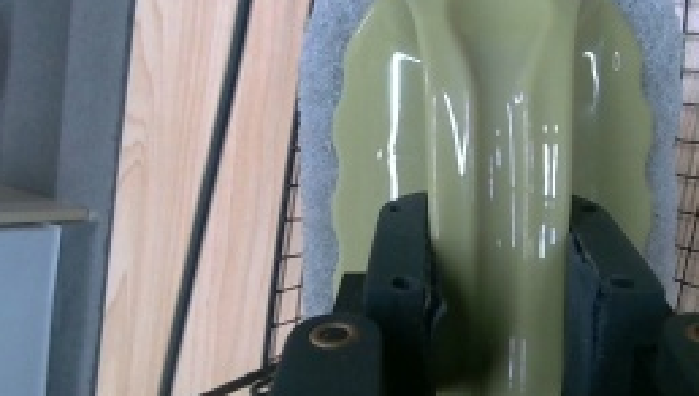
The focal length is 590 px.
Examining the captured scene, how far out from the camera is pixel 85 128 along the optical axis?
1387 mm

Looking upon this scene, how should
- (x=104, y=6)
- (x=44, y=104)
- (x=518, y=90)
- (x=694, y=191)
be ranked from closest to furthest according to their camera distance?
(x=518, y=90)
(x=694, y=191)
(x=104, y=6)
(x=44, y=104)

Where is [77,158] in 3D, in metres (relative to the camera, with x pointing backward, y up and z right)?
(-1.406, 0.087, -0.600)

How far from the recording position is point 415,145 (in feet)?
0.327

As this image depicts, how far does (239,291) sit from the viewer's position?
335mm

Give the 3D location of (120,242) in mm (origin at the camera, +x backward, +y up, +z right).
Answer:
(-391, -28, -142)

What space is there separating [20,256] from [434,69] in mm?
1370

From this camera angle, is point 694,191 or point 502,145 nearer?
point 502,145

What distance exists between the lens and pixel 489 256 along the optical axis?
0.086 metres

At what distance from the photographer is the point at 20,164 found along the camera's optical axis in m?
1.534

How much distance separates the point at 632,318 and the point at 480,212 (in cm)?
2.6

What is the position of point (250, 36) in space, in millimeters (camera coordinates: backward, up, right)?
(-325, 86, -51)

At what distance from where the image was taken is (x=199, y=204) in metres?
0.351

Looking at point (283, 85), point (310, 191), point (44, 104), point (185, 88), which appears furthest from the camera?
point (44, 104)

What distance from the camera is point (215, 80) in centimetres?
34.1

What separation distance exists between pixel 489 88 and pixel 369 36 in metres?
0.027

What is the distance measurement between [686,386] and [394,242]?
4.3 centimetres

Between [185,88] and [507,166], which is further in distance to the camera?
[185,88]

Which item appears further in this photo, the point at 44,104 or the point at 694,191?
the point at 44,104

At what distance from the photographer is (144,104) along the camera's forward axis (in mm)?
375

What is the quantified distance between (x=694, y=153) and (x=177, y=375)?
0.307 meters

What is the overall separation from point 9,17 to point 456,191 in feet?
5.690

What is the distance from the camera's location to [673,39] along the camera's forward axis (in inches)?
4.27
